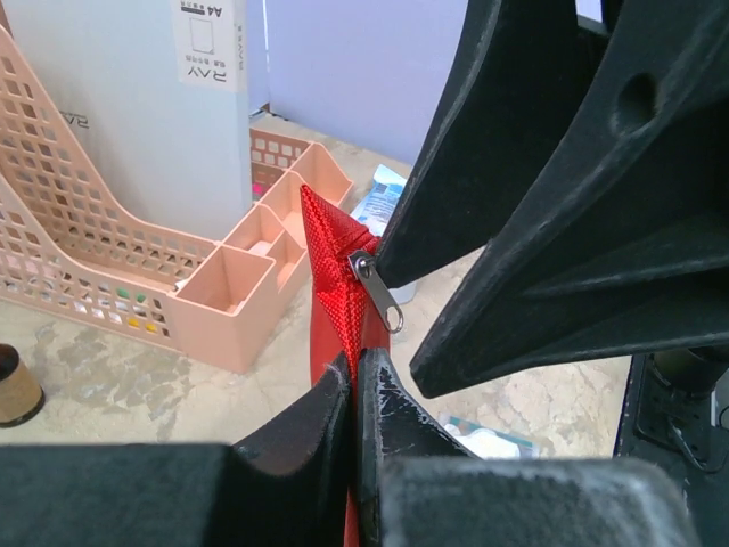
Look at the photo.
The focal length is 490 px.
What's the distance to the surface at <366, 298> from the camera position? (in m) About 0.142 m
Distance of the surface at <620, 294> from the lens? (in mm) About 112 mm
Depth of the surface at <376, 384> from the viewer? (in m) About 0.114 m
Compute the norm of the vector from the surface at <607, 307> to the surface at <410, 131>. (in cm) About 78.7 cm
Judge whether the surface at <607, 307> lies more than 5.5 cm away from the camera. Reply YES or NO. YES
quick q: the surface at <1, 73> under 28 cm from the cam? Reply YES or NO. NO
